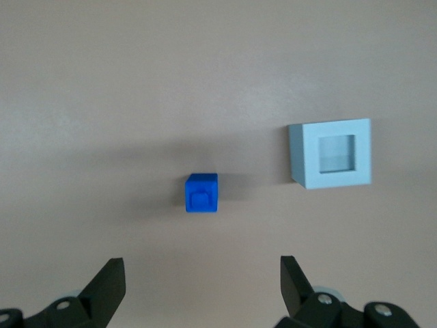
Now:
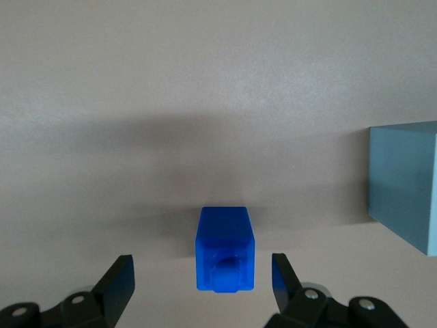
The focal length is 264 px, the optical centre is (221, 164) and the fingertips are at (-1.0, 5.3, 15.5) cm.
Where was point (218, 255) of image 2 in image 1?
[197, 190]
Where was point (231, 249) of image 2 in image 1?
[203, 186]
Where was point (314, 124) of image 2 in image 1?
[255, 123]
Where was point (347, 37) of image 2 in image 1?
[272, 74]
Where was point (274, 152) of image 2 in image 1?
[232, 140]
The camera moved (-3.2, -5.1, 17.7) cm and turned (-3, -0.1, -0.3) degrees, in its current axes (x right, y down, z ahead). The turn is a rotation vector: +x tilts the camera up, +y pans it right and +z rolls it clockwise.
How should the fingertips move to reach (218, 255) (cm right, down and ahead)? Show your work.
Match in image 1: (197, 190)
Lens distortion: small
With the camera's turn undone = (197, 190) rotated by (3, 0.1, 0.3) degrees = (197, 176)
Parallax in y = 176 − 255 = -79 px
Pixels from centre = 176 − 164 = 12 px
Depth = (focal length × move down − pixels from centre × move ahead) ÷ parallax = (264 × (-5.1) − 12 × 17.7) ÷ (-79) = (-1346.4 − 212.4) ÷ (-79) = -1558.8 ÷ (-79) = 19.7 cm
Right of the camera = (x − centre x) × depth ÷ focal length = (218 − 221) × 19.7 ÷ 264 = -0.2 cm
Down from the camera = (y − centre y) × depth ÷ focal length = (255 − 164) × 19.7 ÷ 264 = 6.8 cm
Offset = (right, down, depth) − fingertips = (-0.2, 6.8, 19.7) − (-1.0, 5.3, 15.5) = (0.8, 1.5, 4.2) cm
Would closing now pinch that exact spot? no
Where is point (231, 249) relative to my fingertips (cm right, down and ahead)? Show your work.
Match in image 1: (203, 186)
Lens distortion: small
With the camera's turn undone = (203, 186) rotated by (3, 0.1, 0.3) degrees = (203, 172)
Parallax in y = 172 − 249 = -77 px
Pixels from centre = 172 − 164 = 8 px
Depth = (focal length × move down − pixels from centre × move ahead) ÷ parallax = (264 × (-5.1) − 8 × 17.7) ÷ (-77) = (-1346.4 − 141.6) ÷ (-77) = -1488 ÷ (-77) = 19.3 cm
Right of the camera = (x − centre x) × depth ÷ focal length = (231 − 221) × 19.3 ÷ 264 = 0.7 cm
Down from the camera = (y − centre y) × depth ÷ focal length = (249 − 164) × 19.3 ÷ 264 = 6.2 cm
Offset = (right, down, depth) − fingertips = (0.7, 6.2, 19.3) − (-1.0, 5.3, 15.5) = (1.7, 0.9, 3.8) cm
Would closing now pinch that exact spot? no
